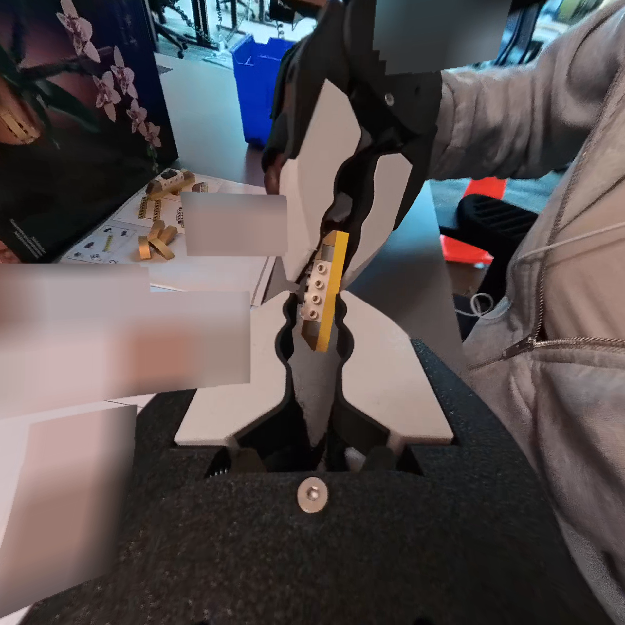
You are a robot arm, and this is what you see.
Tell me how far into the scene the flower box near (77, 110) sits, measured from the camera.
21.7 cm
How far from the camera would you say the paper booklet near (209, 273) is?
24.7 cm
Report the depth value at the surface at (529, 258).
19.8 cm
Checking: how far is the surface at (624, 422) from my camera right now?
12.2 cm
Check: the surface at (612, 540) nearer than 6.5 cm to camera?
no
